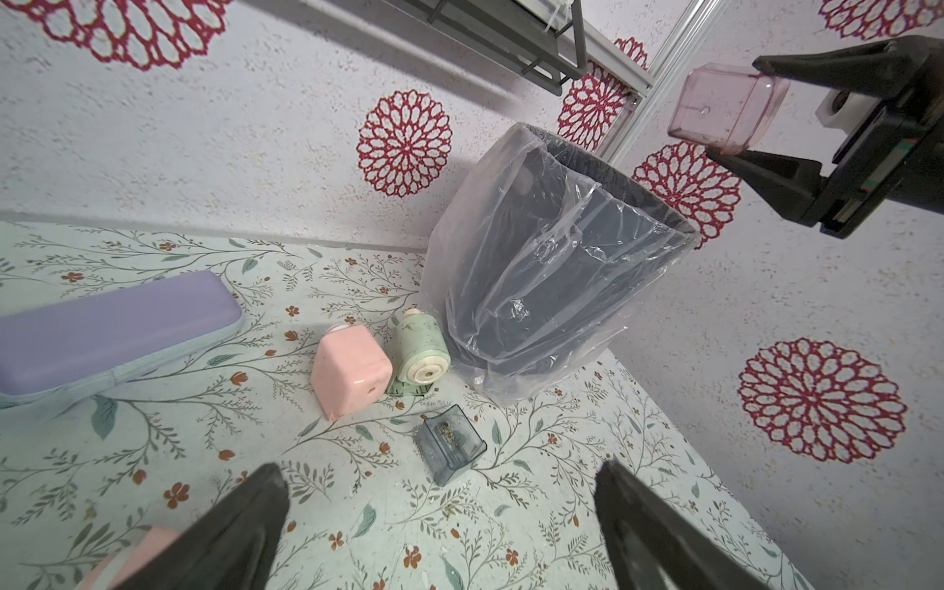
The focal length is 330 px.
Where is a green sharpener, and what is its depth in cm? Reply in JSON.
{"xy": [421, 352], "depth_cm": 34.8}
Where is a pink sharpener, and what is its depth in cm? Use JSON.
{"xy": [350, 376], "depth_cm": 30.1}
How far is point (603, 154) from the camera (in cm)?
72.3
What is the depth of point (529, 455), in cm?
41.0
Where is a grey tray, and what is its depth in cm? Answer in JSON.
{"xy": [449, 445], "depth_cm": 36.2}
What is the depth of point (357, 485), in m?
0.309
